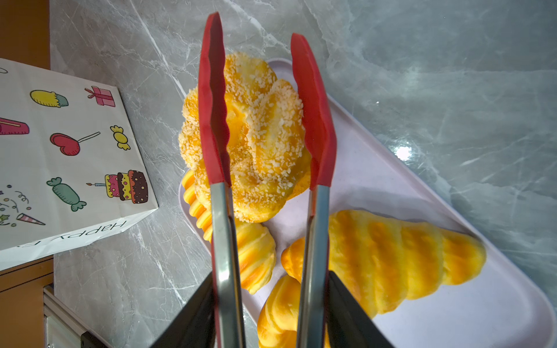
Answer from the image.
Q1. Can you see whether the surface at x=67, y=264 or the surface at x=374, y=160 is farther from the camera?
[A] the surface at x=374, y=160
[B] the surface at x=67, y=264
A1. [B] the surface at x=67, y=264

Q2. How far off is the surface at x=268, y=109 from whoever took this picture?
[A] 0.066 m
[B] 0.266 m
[C] 0.132 m
[D] 0.537 m
A2. [C] 0.132 m

Q3. Which object, the surface at x=312, y=231 or the surface at x=492, y=274, has more distance to the camera?
[A] the surface at x=492, y=274
[B] the surface at x=312, y=231
A3. [A] the surface at x=492, y=274

Q4. does the camera sit more than 0.1 m from the surface at x=435, y=326
[A] Yes
[B] No
A4. [A] Yes

Q5. How much is the distance from the surface at x=492, y=274 to the surface at x=435, y=326?
[A] 0.032 m
[B] 0.059 m
A5. [B] 0.059 m

Q6. Is distance camera to the surface at x=345, y=331 smaller than 0.1 m?
[A] No
[B] Yes
A6. [B] Yes

Q7. How long would a straight line from the surface at x=268, y=109 to the surface at x=374, y=160 be?
[A] 0.109 m
[B] 0.077 m
A7. [A] 0.109 m

